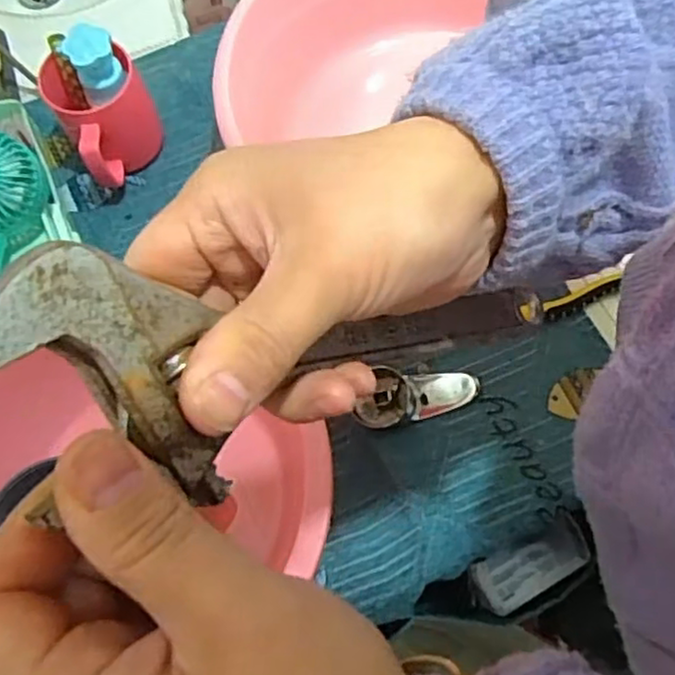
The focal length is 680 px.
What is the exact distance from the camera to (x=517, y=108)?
18.9 cm

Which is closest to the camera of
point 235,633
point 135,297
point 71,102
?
point 235,633

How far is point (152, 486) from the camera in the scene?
0.494 feet

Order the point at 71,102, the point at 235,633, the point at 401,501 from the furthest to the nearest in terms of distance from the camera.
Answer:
the point at 71,102 > the point at 401,501 > the point at 235,633

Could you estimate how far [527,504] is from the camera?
1.757 ft

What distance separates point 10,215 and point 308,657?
458mm

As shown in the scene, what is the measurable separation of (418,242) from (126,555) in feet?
0.338

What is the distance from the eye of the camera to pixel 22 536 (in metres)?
0.153

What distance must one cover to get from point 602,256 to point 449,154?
0.075 metres

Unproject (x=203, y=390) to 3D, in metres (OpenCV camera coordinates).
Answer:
(-0.033, 0.013, 0.168)

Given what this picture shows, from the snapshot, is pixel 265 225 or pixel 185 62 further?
pixel 185 62

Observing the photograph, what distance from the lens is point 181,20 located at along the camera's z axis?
0.804m

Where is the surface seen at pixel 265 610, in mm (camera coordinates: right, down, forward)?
(-15, 56, 142)

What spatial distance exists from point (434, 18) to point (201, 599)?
64.8 centimetres

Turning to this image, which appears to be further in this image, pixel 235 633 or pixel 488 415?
pixel 488 415

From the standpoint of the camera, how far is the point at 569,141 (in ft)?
0.632

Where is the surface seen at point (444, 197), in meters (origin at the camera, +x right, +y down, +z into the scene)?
(0.029, -0.039, 0.185)

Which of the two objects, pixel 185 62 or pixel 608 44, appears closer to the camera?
pixel 608 44

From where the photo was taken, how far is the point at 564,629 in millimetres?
576

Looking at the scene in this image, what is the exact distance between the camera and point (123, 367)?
0.534 ft

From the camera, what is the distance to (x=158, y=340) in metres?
0.172

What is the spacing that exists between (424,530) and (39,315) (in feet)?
1.407

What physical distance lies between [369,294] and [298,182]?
0.036m
